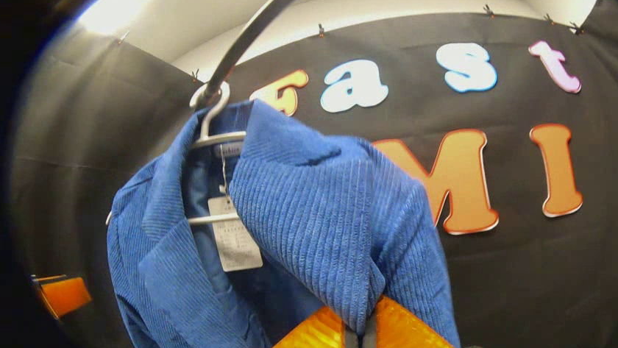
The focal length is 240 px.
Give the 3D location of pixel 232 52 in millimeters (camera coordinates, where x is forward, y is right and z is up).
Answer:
(203, -84, 138)

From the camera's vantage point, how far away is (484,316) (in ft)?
1.326

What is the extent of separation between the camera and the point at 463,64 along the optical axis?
1.844 ft

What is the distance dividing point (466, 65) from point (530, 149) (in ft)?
1.187

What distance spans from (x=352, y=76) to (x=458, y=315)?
921mm

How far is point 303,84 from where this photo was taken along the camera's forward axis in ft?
2.787

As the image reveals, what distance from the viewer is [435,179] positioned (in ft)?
1.797

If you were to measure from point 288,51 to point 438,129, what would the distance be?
0.791 metres

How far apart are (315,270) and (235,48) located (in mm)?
229

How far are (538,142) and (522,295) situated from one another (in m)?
0.493

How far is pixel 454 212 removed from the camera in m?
0.508

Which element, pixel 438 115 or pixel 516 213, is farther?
pixel 438 115

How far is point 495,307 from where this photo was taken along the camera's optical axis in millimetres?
393

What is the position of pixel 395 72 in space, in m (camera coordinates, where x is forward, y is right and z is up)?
(0.673, 0.263, 0.384)

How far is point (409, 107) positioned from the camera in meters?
0.622

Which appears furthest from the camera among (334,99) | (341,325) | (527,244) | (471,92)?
(334,99)

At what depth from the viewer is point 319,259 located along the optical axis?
107mm

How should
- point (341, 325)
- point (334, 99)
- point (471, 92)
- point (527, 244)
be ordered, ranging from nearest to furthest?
point (341, 325) < point (527, 244) < point (471, 92) < point (334, 99)

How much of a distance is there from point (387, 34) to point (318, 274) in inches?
38.31

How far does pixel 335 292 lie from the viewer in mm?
97

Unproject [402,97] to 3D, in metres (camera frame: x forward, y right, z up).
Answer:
(0.641, 0.268, 0.268)

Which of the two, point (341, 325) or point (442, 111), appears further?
point (442, 111)

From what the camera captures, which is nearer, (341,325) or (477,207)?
(341,325)
